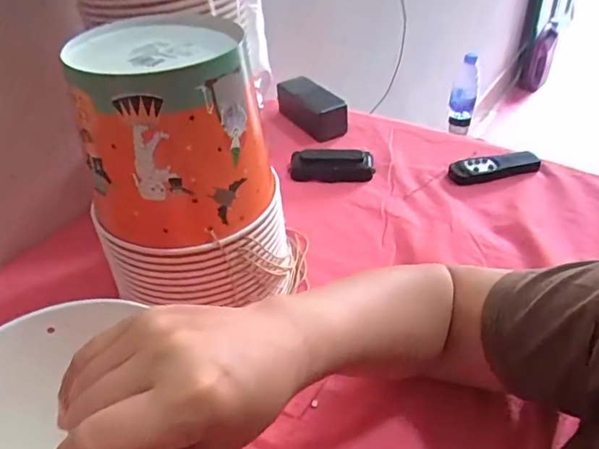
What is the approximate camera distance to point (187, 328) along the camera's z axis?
0.21m

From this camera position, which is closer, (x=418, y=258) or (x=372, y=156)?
(x=418, y=258)

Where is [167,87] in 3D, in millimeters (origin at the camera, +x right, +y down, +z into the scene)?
(-85, -88, 322)

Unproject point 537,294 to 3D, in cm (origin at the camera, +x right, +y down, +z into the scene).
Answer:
(15.6, 4.6, 32.8)

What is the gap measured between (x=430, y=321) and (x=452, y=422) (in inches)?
3.54

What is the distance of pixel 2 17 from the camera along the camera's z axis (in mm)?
581

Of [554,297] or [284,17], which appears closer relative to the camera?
[554,297]

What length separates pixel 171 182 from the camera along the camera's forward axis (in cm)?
35.5

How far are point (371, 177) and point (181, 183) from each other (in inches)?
13.96

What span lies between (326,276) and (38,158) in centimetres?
46.6

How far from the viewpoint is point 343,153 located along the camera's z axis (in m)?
0.66

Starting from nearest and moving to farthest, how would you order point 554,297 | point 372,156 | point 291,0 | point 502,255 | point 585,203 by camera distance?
1. point 554,297
2. point 502,255
3. point 585,203
4. point 372,156
5. point 291,0

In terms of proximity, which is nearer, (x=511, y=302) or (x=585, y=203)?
(x=511, y=302)

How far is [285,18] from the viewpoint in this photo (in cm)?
107.9

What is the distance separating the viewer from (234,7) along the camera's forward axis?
1.631ft

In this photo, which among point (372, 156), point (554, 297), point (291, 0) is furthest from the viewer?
point (291, 0)

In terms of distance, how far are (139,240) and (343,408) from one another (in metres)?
0.20

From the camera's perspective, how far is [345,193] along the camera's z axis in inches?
24.96

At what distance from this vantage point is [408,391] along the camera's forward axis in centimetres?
39.1

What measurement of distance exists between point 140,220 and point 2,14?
386 mm

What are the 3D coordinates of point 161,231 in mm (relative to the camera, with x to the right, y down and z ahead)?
(-104, 5, 377)

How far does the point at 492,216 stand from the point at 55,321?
460 mm

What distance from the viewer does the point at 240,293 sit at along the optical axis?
17.05 inches
